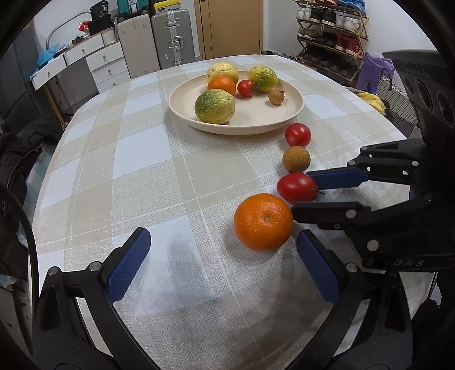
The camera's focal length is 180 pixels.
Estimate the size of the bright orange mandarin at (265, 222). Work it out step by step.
Physical size ≈ 3.9 cm
Edges: (233, 222), (293, 222)
Size in pixels = 293 − 233 = 60 px
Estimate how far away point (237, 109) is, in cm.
23.7
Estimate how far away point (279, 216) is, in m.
0.105
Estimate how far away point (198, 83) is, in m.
0.278
